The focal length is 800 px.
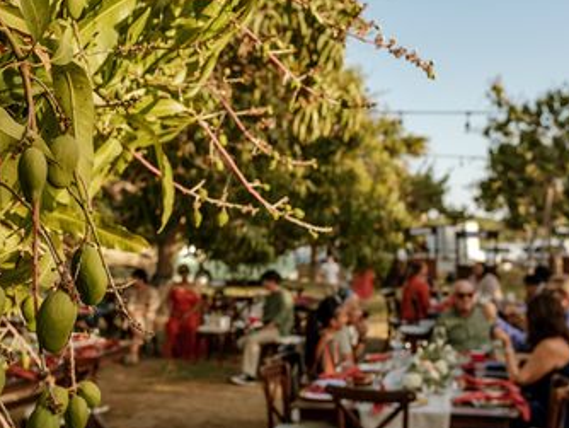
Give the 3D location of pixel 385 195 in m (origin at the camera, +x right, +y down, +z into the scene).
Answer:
(1.45, -0.28, 11.91)

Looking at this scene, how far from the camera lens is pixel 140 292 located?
11.0m

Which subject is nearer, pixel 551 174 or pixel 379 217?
pixel 379 217

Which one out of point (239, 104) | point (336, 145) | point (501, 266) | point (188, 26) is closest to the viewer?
point (188, 26)

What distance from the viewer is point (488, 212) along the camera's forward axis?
72.0ft

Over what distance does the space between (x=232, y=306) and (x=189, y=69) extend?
36.4ft

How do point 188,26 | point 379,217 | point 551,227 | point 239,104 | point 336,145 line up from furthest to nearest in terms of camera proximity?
point 551,227, point 379,217, point 336,145, point 239,104, point 188,26

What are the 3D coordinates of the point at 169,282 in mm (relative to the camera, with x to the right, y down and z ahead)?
(-1589, 942, 11006)

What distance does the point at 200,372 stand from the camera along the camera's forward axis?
10.5 meters

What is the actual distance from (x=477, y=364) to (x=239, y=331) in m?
5.89

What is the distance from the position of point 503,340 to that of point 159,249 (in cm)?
518

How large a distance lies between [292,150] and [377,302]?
44.2 feet

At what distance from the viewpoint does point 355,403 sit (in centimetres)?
517

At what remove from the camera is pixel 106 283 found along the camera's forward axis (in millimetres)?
759

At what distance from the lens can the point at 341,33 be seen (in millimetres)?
1376

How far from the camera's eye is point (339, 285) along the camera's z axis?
17987 mm

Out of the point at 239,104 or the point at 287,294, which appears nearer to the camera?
the point at 239,104

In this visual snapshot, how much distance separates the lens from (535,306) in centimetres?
560

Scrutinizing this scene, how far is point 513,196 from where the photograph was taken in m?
20.3

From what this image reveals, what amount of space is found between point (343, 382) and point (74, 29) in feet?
16.4

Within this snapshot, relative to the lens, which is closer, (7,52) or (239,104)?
(7,52)

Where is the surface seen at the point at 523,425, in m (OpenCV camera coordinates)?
(1.62, 1.44, 5.81)

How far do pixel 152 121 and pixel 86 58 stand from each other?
1.34ft
